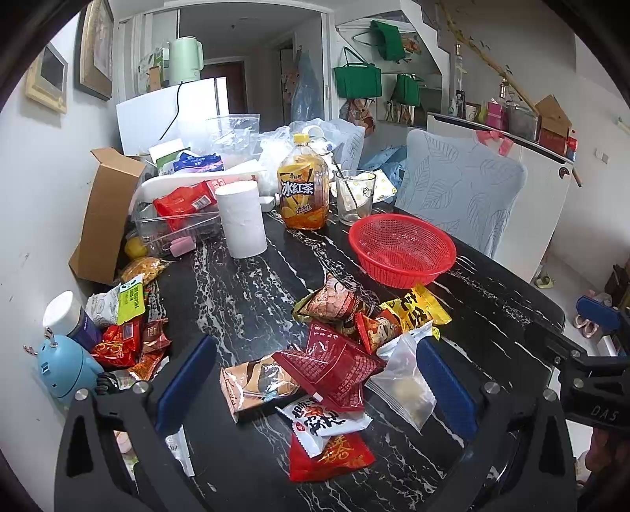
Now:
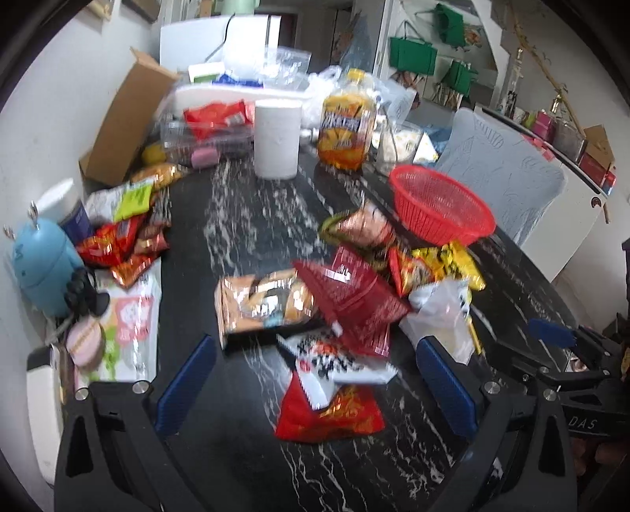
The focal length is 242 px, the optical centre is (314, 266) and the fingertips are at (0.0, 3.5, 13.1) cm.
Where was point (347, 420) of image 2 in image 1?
[340, 461]
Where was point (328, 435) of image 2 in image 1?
[330, 473]
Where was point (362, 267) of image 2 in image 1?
[333, 337]
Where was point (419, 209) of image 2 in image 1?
[379, 266]
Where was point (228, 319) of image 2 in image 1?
[235, 400]
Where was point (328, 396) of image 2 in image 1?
[321, 447]
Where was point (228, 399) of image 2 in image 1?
[249, 460]
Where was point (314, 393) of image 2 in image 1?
[310, 446]
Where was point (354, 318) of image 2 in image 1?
[329, 387]
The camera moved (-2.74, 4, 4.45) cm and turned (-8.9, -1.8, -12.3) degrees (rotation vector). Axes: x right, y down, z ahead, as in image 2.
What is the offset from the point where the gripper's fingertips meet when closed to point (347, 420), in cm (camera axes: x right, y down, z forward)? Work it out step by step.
Same point in image 1: (340, 461)
Lens distortion: too large to triangulate
Depth by eye ≈ 13.8 cm
Right of the camera ≈ 2.2 cm
Down from the camera ≈ 10.3 cm
Offset = (right, down, depth) - fingertips = (2.2, 10.3, 13.8) - (0.0, 3.5, 13.1) = (2.2, 6.8, 0.7) cm
Would the fingertips close on that exact spot? no
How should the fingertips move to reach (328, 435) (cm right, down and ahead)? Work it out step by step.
Same point in image 1: (330, 473)
Lens distortion: too large to triangulate
Depth by eye ≈ 13.7 cm
Right of the camera ≈ 1.0 cm
Down from the camera ≈ 11.6 cm
Offset = (right, down, depth) - fingertips = (1.0, 11.6, 13.7) - (0.0, 3.5, 13.1) = (1.0, 8.1, 0.6) cm
Would the fingertips close on that exact spot? no
